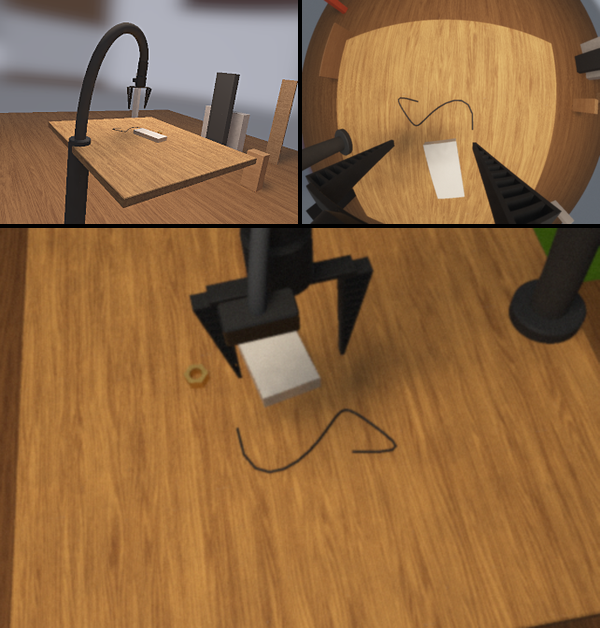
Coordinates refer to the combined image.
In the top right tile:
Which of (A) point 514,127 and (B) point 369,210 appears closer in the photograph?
(A) point 514,127

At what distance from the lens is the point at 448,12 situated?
3.554ft

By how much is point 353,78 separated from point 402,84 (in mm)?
181

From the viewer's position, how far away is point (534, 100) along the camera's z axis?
24.7cm

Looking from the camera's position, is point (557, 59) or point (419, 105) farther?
point (557, 59)

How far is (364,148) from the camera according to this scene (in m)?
0.271

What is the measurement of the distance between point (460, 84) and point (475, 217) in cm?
43.3

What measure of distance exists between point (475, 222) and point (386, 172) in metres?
0.363

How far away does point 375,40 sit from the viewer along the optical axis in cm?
24.4

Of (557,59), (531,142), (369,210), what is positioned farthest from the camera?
(557,59)

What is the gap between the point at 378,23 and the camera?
1.108 meters

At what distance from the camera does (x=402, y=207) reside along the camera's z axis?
0.943 feet

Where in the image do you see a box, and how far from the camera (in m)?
(444,168), 0.245 m

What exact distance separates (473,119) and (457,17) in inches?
55.75

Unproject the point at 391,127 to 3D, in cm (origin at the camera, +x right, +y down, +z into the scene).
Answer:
(-14.6, 3.8, 26.3)

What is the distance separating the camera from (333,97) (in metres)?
1.217

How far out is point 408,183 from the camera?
0.275m

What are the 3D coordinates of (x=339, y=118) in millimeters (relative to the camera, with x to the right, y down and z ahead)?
(-375, 21, 267)
